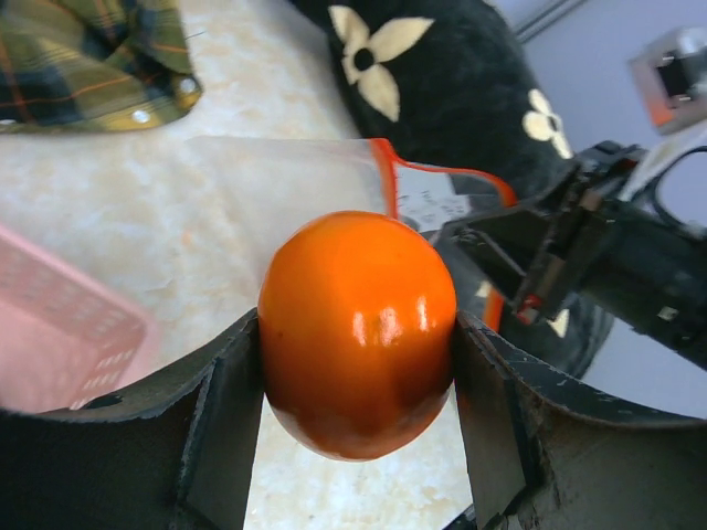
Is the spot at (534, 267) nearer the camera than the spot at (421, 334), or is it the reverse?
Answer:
the spot at (421, 334)
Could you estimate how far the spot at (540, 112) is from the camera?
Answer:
approx. 55.4 cm
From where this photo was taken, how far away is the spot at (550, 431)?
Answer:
approx. 6.9 cm
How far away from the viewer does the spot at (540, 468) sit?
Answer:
approx. 7.3 cm
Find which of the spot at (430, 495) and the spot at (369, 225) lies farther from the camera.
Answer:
the spot at (430, 495)
